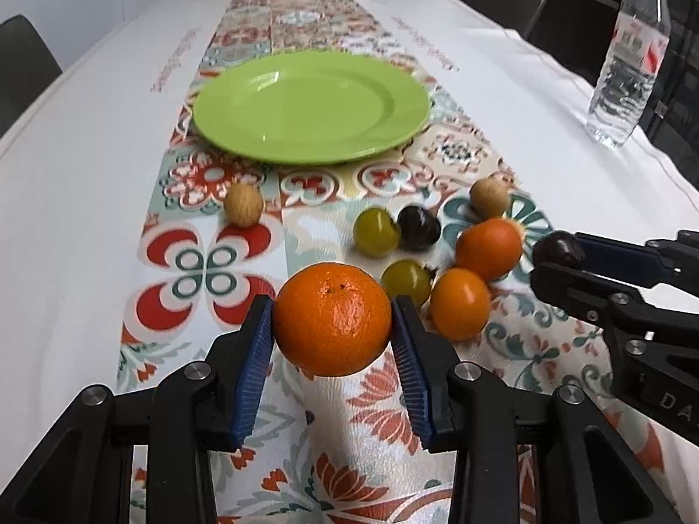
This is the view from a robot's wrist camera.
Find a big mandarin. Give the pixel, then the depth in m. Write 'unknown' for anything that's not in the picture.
333,319, 0.100 metres
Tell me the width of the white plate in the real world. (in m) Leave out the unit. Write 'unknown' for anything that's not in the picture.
unknown
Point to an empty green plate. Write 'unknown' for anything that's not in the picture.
313,106
